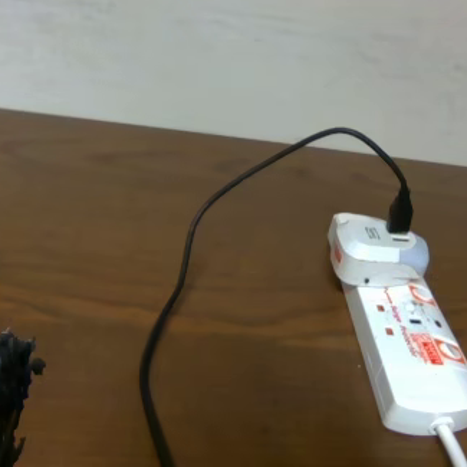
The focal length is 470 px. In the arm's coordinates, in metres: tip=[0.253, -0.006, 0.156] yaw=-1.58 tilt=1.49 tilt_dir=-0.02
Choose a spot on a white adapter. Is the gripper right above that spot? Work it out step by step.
White adapter: at (428, 392)
Spot straight below the gripper: below the image
Offset right in the image ≈ 0.115 m
Offset up in the image ≈ 0.111 m
Image right, in the arm's axes = (cos(yaw), sin(yaw)) = (cos(-1.58), sin(-1.58)) = (-0.009, -1.000)
Image up, in the arm's axes = (-sin(yaw), cos(yaw)) = (1.000, -0.009)
Move = offset right * image right + offset up * image up = 0.115 * (-0.009, -1.000) + 0.111 * (1.000, -0.009) = (0.110, -0.116) m
Goal = tip + move = (0.253, -0.006) + (0.110, -0.116) = (0.363, -0.122) m
Length of the move = sqrt(0.110^2 + (-0.116)^2) = 0.160 m
Lined up (within 0.02 m)? 0.160 >= 0.02, so no
